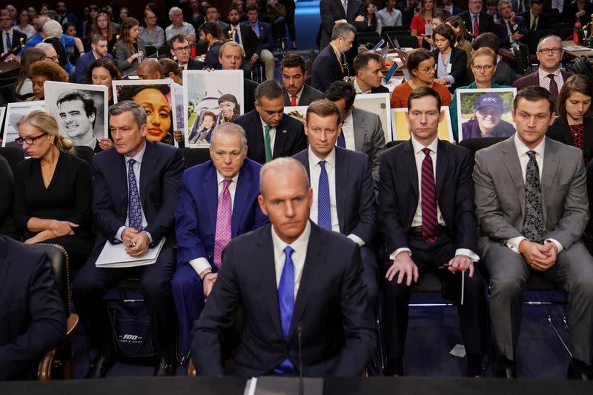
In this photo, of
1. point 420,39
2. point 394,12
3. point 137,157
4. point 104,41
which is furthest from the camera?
point 394,12

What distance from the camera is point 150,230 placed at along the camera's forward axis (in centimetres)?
419

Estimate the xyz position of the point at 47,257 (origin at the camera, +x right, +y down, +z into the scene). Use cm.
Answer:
(-110, 27, 306)

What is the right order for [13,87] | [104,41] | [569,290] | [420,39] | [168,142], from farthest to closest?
[420,39] → [104,41] → [13,87] → [168,142] → [569,290]

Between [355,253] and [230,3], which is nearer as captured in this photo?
[355,253]

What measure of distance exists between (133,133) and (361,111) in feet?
5.57

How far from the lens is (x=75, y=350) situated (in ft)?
14.4

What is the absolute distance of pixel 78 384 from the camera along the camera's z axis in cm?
210

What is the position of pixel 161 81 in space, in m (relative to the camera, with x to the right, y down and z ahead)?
(-1.07, -0.92, 5.47)

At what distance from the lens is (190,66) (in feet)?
27.3

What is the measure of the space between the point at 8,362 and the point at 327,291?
133 cm

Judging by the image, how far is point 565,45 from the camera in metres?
10.2

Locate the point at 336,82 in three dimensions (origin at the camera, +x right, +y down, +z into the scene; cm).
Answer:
(29, -85, 509)

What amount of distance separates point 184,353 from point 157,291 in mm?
432

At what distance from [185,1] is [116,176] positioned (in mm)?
12599

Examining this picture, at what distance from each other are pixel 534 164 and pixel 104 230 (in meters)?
2.61

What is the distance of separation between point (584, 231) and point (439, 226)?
2.98 ft

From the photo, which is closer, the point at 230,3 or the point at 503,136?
the point at 503,136

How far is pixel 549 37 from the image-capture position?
6.17m

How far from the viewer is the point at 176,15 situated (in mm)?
12547

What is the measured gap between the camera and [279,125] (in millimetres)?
5031

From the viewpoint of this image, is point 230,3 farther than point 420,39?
Yes

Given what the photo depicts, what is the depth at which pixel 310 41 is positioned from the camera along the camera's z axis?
16.0 metres
